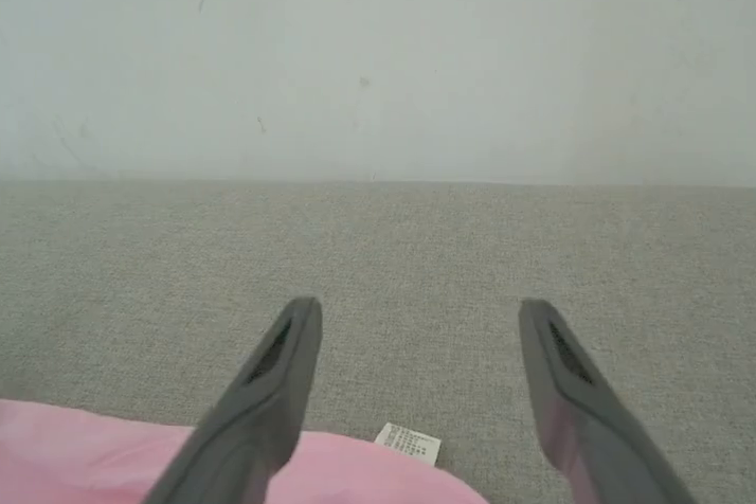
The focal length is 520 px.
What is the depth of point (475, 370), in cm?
26.7
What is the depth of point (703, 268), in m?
0.335
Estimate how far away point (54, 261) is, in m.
0.361
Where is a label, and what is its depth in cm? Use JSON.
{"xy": [408, 444], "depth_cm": 23.4}
